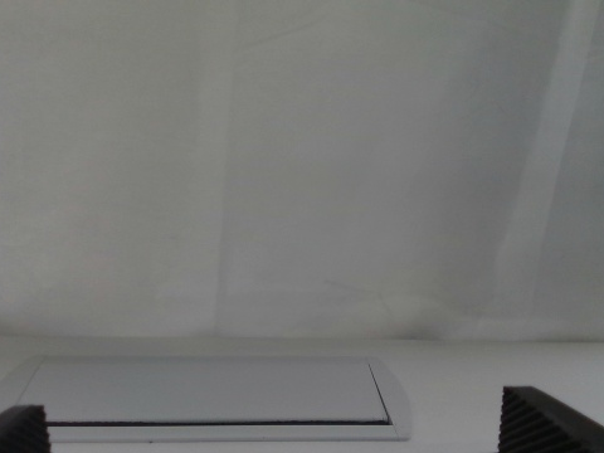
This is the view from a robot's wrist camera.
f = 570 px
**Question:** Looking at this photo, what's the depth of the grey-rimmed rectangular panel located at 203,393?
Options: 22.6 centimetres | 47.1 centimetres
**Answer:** 47.1 centimetres

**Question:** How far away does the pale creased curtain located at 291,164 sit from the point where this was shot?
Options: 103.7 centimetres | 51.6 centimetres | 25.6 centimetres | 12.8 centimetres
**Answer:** 51.6 centimetres

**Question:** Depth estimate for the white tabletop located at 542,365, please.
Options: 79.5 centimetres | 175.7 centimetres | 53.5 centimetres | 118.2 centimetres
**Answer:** 53.5 centimetres

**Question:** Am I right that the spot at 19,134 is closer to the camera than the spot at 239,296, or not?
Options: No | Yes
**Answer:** Yes

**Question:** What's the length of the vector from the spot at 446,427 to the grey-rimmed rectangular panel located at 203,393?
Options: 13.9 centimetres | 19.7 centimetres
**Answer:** 19.7 centimetres

